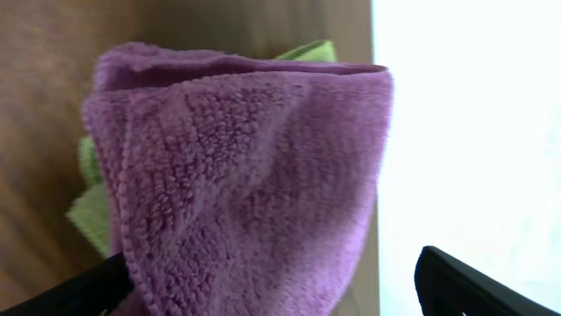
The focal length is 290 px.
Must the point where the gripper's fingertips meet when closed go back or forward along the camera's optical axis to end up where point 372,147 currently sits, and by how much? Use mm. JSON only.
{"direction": "forward", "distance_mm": 49}

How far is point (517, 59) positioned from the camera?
22.8cm

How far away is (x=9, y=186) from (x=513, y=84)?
328mm

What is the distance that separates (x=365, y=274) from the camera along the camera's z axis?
0.390m

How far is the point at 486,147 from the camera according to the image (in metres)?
0.272

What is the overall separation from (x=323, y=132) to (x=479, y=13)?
8.07 inches

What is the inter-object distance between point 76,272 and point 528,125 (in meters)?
0.334

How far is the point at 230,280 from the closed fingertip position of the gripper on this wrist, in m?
0.022

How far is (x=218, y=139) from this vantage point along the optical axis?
0.300ft

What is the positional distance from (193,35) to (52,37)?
0.055 metres

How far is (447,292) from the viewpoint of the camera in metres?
0.078

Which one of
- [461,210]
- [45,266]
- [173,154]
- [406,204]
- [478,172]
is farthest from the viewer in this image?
[406,204]

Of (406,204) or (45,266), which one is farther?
(406,204)

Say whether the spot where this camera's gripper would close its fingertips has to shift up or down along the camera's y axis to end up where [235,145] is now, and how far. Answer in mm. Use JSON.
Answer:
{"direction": "up", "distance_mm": 38}

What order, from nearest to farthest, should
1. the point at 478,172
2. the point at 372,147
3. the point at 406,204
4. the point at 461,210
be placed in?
the point at 372,147
the point at 478,172
the point at 461,210
the point at 406,204

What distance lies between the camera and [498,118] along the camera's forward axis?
0.256m

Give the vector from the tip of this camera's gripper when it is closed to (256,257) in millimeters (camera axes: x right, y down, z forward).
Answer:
(-10, 5, 17)

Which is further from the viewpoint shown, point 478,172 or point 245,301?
point 478,172

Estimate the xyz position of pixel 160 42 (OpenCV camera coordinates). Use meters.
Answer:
(-0.053, -0.050, 0.122)

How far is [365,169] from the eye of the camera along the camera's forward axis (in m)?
0.144

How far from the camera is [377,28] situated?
27.2cm

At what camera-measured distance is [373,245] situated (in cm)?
39.3

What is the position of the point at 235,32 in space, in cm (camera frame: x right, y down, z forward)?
(-2.5, -6.6, 15.0)

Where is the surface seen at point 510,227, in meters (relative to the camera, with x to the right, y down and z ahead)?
(0.238, 0.073, 0.295)

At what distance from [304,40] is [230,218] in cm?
14.1

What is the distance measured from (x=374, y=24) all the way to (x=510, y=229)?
0.833 ft
